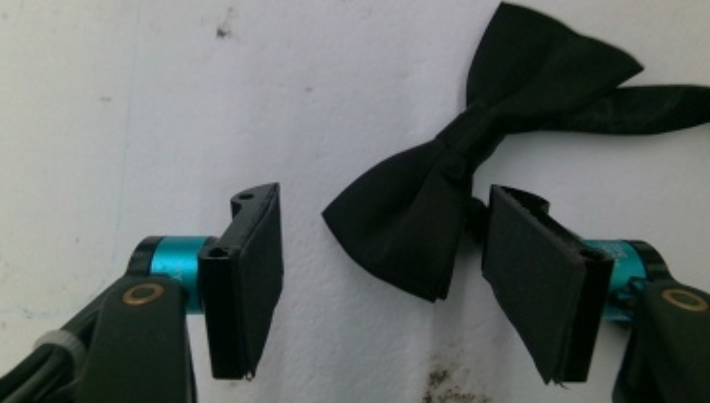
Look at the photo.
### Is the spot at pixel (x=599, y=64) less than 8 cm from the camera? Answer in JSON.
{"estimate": false}

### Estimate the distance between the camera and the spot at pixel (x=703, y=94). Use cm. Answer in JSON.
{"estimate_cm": 12.4}

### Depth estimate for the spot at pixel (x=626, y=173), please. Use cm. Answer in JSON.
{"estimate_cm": 13.2}

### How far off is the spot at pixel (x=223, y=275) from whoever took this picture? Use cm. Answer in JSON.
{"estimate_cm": 7.2}

